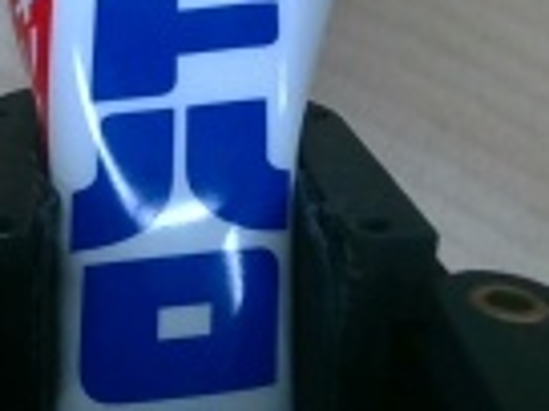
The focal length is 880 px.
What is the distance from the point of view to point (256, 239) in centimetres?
8.5

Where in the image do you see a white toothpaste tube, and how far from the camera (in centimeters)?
[167,122], 8.3 centimeters

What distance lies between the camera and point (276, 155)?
0.282ft

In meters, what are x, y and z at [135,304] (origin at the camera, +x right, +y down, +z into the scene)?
(-0.013, 0.009, 0.083)

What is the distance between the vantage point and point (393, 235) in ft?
0.250

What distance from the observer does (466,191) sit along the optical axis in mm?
148

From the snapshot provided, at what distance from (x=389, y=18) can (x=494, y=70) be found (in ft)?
0.060

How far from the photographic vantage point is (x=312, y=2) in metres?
0.086

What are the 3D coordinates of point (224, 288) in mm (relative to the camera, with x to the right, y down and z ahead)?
(-5, 8, 85)

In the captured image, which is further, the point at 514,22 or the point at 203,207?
the point at 514,22

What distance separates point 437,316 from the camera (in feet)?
0.246

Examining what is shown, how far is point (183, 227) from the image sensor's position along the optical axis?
0.083m

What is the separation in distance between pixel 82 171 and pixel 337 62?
0.074m

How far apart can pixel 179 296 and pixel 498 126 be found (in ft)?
0.269

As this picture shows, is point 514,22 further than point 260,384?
Yes

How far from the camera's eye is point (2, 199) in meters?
0.076
